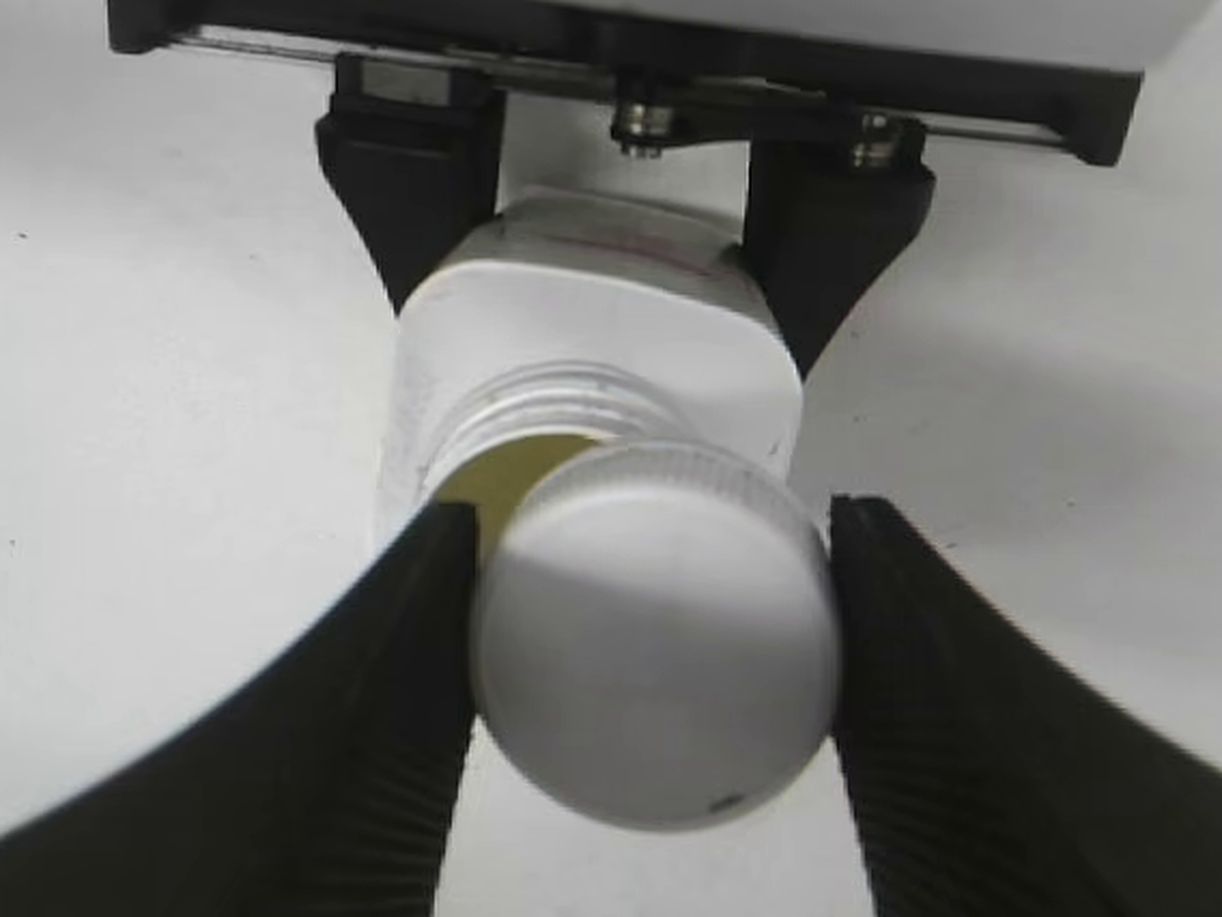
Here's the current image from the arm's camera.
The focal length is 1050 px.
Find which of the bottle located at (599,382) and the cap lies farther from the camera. The bottle is farther.
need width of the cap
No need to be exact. About 4 cm.
